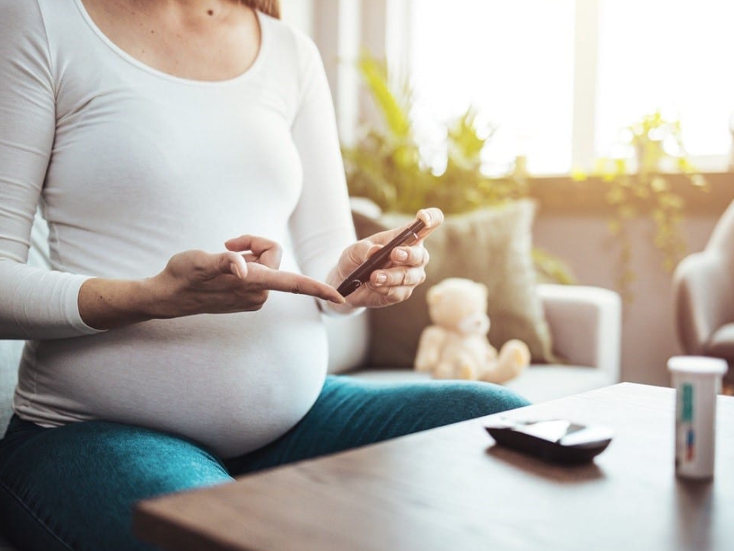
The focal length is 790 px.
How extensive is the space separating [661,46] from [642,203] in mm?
680

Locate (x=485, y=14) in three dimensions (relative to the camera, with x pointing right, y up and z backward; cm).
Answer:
(53, 118, -356)

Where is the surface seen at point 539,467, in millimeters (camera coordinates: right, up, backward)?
(139, -154, -635)

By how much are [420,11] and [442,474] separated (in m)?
3.36

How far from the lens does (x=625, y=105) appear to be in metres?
3.28

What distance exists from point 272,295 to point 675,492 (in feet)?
1.85

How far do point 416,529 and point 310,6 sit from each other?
10.3 feet

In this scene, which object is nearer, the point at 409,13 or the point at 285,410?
the point at 285,410

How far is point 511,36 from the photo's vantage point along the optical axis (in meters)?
3.50

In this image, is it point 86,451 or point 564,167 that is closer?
point 86,451

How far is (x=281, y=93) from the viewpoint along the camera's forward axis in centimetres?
116

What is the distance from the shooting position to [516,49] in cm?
350

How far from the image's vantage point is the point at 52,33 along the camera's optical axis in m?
0.96

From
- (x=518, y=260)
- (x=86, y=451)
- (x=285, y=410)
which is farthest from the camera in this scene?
(x=518, y=260)

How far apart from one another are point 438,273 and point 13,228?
4.49 feet

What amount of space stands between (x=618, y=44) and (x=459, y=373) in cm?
201

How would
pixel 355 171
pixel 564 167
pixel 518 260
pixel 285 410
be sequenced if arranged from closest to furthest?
1. pixel 285 410
2. pixel 518 260
3. pixel 355 171
4. pixel 564 167

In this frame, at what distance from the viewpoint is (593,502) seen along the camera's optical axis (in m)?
0.56

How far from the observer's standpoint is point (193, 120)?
1021 mm

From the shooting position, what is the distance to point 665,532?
19.8 inches

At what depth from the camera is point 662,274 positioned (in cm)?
306

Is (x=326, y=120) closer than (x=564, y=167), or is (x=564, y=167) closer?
(x=326, y=120)

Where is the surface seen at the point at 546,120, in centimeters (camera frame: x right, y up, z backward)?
(78, 68, -344)
